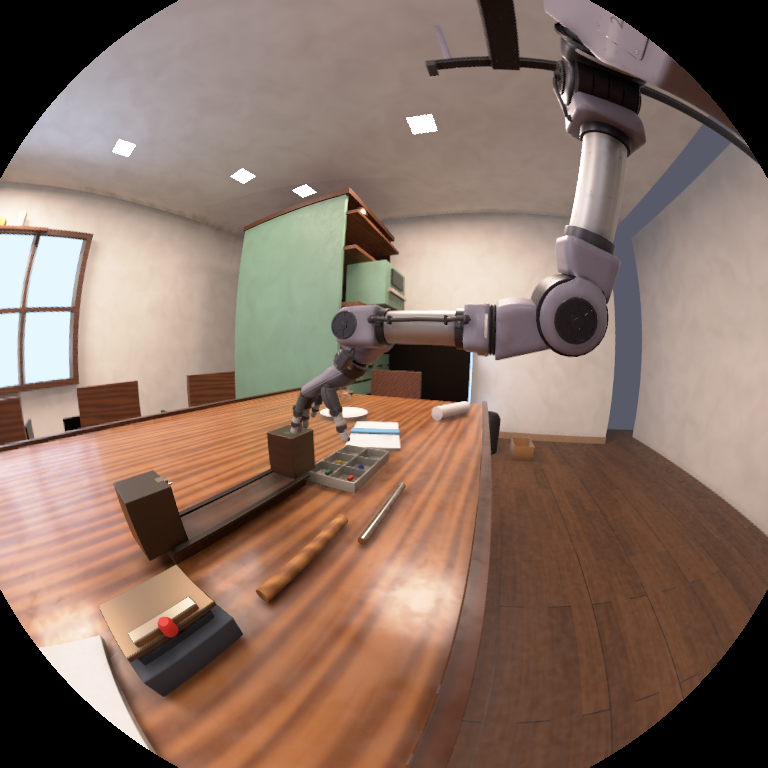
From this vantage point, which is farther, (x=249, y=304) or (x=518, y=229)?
(x=518, y=229)

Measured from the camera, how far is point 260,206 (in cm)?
303.2

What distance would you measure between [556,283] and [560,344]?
69 mm

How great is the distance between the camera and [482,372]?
3.548 meters

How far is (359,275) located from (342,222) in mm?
594

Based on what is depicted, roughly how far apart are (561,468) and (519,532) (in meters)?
1.378

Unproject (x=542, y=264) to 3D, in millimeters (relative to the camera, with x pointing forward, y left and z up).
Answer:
(3034, -2286, 1723)

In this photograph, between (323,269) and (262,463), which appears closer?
(262,463)

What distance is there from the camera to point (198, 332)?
3.501 metres

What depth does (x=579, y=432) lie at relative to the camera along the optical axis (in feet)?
10.050

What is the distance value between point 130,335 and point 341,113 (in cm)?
370.3

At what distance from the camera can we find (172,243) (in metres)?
2.698

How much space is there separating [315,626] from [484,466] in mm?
563

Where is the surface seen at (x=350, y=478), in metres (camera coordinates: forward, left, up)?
(0.599, 0.080, -0.227)

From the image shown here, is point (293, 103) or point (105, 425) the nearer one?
point (105, 425)

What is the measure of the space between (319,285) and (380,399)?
4.605 feet

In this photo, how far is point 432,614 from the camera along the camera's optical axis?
0.763ft

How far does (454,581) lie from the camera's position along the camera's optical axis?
289 millimetres

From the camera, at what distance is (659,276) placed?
6.845ft

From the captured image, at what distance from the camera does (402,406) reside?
155.6 cm

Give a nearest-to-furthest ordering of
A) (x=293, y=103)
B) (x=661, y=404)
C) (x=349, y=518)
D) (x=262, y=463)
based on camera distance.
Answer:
(x=349, y=518) → (x=262, y=463) → (x=293, y=103) → (x=661, y=404)

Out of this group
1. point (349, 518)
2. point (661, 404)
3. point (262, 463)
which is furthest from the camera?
point (661, 404)

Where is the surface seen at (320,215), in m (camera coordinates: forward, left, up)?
(2.354, 0.680, 1.804)
